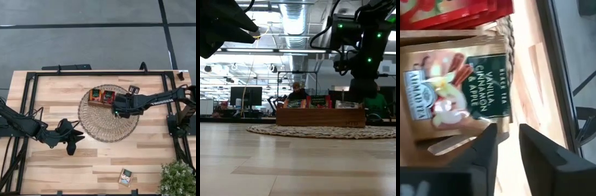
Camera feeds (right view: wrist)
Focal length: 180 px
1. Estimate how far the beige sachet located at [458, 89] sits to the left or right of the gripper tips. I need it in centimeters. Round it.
The left-right offset of the beige sachet located at [458, 89] with respect to the end effector is 3 cm left.
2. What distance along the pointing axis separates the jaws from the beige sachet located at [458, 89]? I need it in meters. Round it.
In the pointing direction, the distance still to close between the jaws and the beige sachet located at [458, 89] is 0.01 m.
